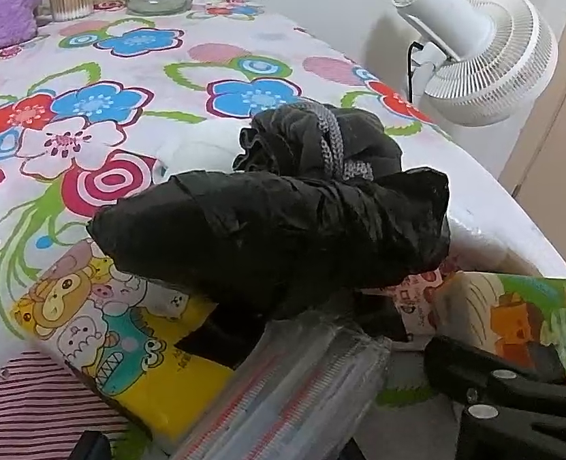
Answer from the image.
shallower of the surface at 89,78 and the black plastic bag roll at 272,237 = The black plastic bag roll at 272,237
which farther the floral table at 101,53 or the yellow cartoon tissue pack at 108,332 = The floral table
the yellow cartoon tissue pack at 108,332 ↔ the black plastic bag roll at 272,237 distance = 2.1 in
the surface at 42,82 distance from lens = 11.3 in
